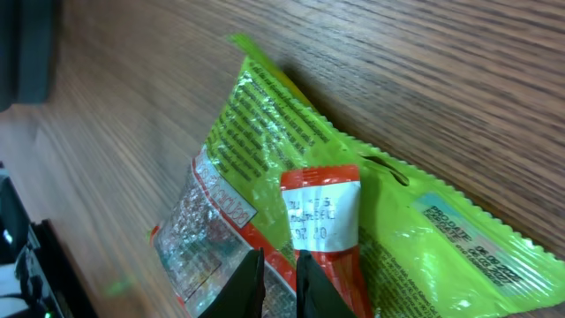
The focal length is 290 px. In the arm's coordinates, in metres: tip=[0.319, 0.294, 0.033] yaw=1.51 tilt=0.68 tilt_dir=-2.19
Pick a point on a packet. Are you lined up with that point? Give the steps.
Packet: at (320, 189)
Spot straight below the gripper: (312, 241)
Gap right in the picture ~ 0.003 m
Gap up in the picture ~ 0.021 m
Picture right, in the arm's axes = (cos(yaw), sin(yaw)) = (cos(1.51), sin(1.51)) = (0.061, 0.998)
Picture up, in the arm's axes = (-sin(yaw), cos(yaw)) = (-0.998, 0.061)
Move = gap right * picture right + gap up * picture up = 0.003 * (0.061, 0.998) + 0.021 * (-0.998, 0.061) = (-0.021, 0.004) m
Target = tip + move = (0.319, 0.294) + (-0.021, 0.004) = (0.298, 0.298) m
Distance to move = sqrt((-0.021)**2 + 0.004**2) = 0.021 m
Lined up (within 0.02 m)? 0.021 >= 0.02, so no
